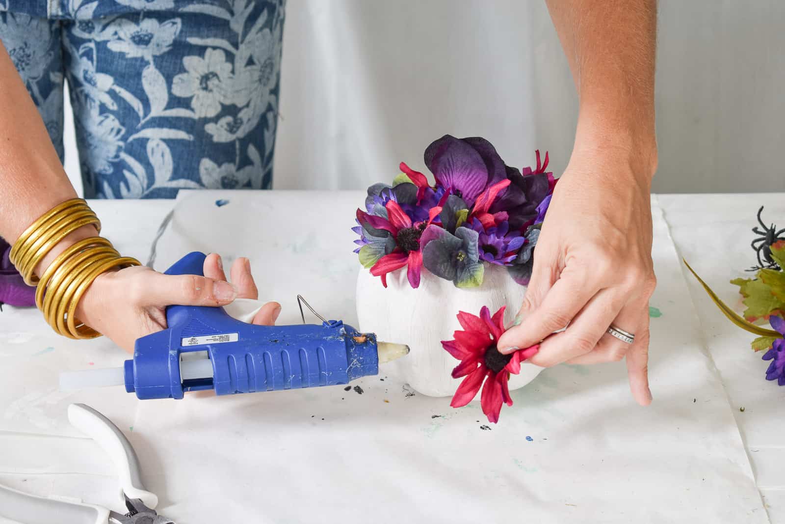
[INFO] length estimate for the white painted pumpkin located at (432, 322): 5.2 in
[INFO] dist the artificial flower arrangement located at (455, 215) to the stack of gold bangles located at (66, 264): 11.2 in
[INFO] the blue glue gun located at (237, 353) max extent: 9.1 in
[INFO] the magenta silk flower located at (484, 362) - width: 3.0 in
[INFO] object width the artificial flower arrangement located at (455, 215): 5.5 in
